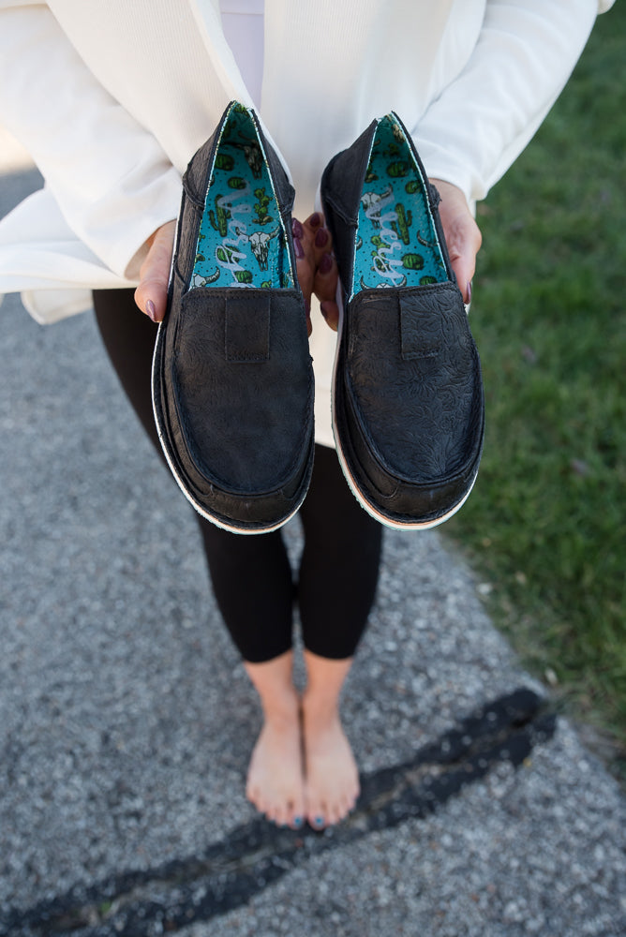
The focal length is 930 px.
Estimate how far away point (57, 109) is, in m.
0.553
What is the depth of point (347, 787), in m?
0.793
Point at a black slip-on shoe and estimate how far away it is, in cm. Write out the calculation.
Pixel: (234, 338)
Endpoints: (234, 102), (238, 529)
Apparent size = sqrt((238 - 234)**2 + (529 - 102)**2) = 427 px
True size ~ 24.5 cm
Distance = focal length * true size / apparent size = 930 * 24.5 / 427 = 53.4 cm
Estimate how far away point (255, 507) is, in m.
0.518
